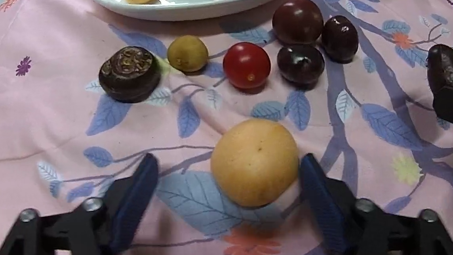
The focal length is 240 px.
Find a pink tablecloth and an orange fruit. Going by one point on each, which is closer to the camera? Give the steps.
Pink tablecloth: pixel (30, 87), depth ≈ 17.3 cm
Orange fruit: pixel (254, 161), depth ≈ 10.5 cm
Compare the depths: 10.5 < 17.3
Closer to the camera: orange fruit
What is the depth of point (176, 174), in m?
0.130
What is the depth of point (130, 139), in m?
0.143
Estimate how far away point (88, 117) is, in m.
0.154
